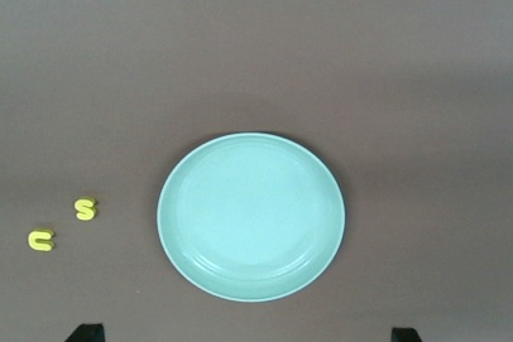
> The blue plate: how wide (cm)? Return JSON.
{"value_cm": 19.8}
